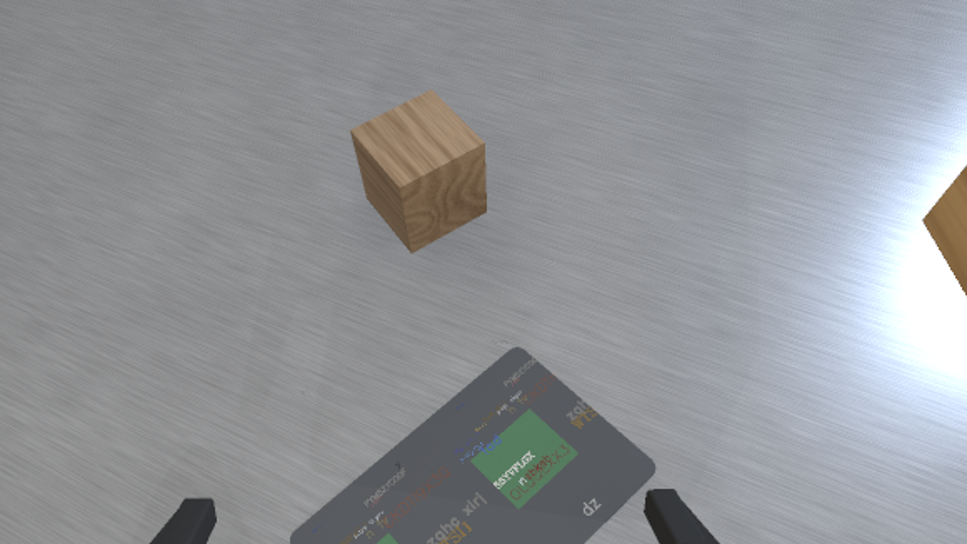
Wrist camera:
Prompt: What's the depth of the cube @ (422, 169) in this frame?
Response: 19.9 centimeters

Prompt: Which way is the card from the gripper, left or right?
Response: Right

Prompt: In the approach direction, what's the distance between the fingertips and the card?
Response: 1.0 centimeters

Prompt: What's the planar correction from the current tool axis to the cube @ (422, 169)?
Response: 0.2 centimeters to the left, 7.2 centimeters up

